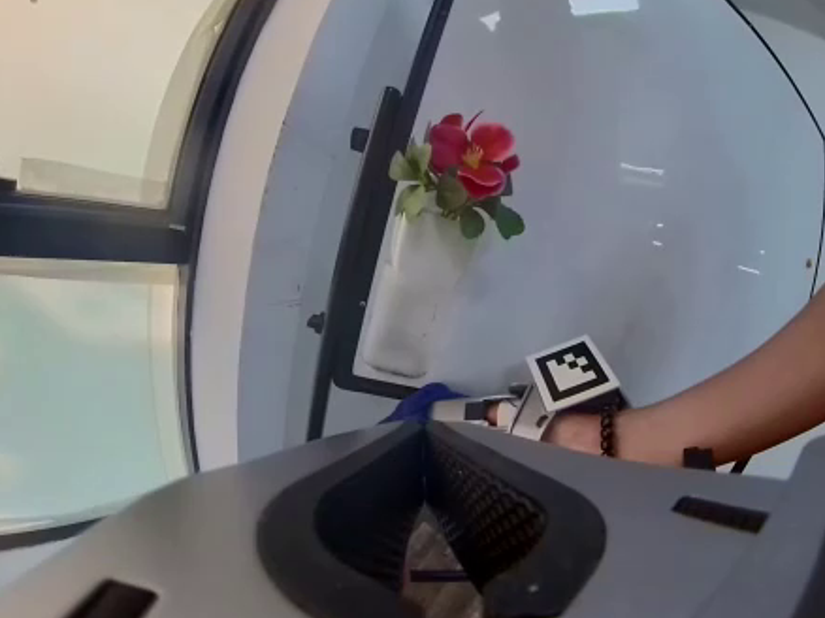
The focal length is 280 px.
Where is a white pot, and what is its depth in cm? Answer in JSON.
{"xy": [430, 255], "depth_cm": 22.9}
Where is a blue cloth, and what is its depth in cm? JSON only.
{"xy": [415, 409], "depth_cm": 31.9}
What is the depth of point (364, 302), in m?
0.29
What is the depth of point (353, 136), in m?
0.27
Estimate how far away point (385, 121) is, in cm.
26.1
